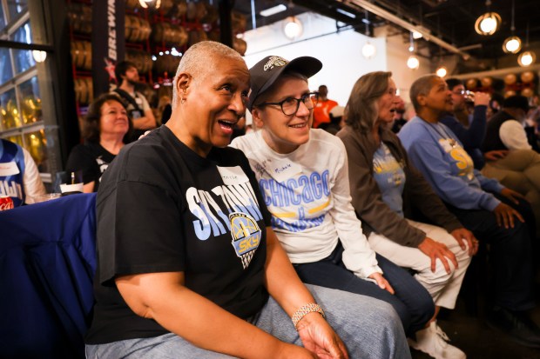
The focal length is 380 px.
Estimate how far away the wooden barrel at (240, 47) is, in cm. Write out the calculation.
Edge pixels: (241, 38), (241, 55)
True size: about 30.8 cm
Apparent size = 55 - 38 = 17 px
Depth = focal length * true size / apparent size = 380 * 30.8 / 17 = 688.5 cm
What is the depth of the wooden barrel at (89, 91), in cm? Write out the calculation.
Edge pixels: (87, 76), (89, 103)
True size: about 35.5 cm
Apparent size = sqrt((89 - 87)^2 + (103 - 76)^2) = 27 px
Depth = focal length * true size / apparent size = 380 * 35.5 / 27 = 499.6 cm
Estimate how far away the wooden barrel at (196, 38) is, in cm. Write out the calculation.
Edge pixels: (188, 38), (208, 38)
True size: about 34.0 cm
Apparent size = 208 - 188 = 20 px
Depth = focal length * true size / apparent size = 380 * 34.0 / 20 = 646.0 cm
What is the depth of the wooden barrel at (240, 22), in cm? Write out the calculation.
Edge pixels: (237, 11), (237, 33)
True size: about 39.9 cm
Apparent size = 33 - 11 = 22 px
Depth = focal length * true size / apparent size = 380 * 39.9 / 22 = 689.2 cm
